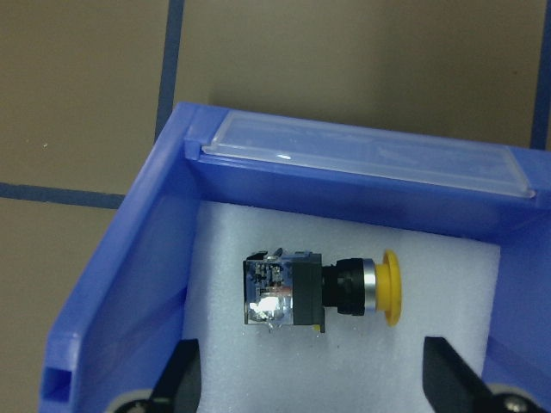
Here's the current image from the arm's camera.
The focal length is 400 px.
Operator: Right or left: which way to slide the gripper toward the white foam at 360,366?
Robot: right
